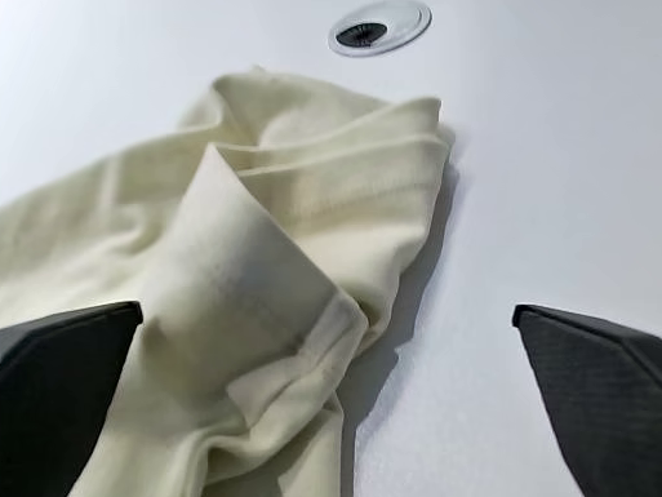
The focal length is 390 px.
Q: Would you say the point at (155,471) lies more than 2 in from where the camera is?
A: Yes
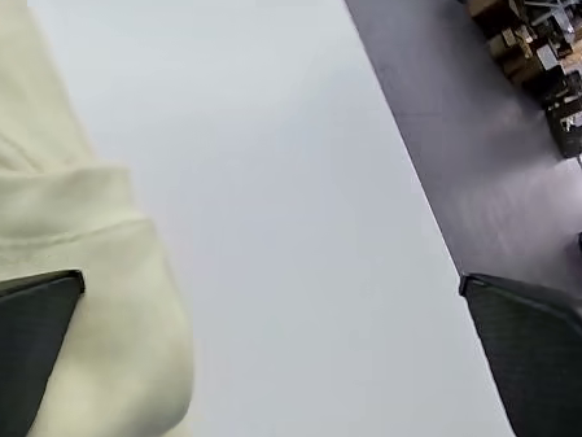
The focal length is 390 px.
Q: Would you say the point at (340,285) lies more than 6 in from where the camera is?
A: Yes
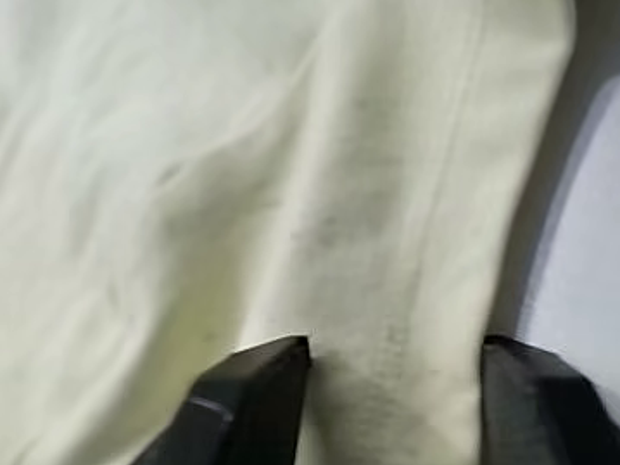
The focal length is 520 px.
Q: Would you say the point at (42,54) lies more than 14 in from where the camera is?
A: No
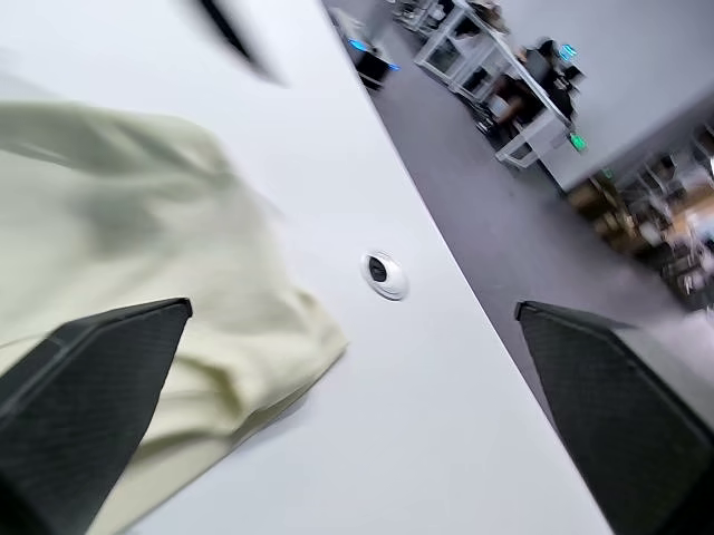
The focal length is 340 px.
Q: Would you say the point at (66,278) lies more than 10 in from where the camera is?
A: No
